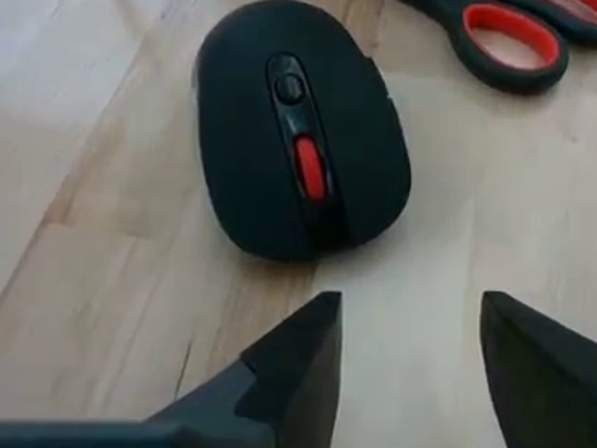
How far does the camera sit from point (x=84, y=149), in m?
0.198

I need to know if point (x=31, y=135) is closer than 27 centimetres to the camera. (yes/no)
Yes

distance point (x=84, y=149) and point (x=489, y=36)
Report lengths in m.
0.162

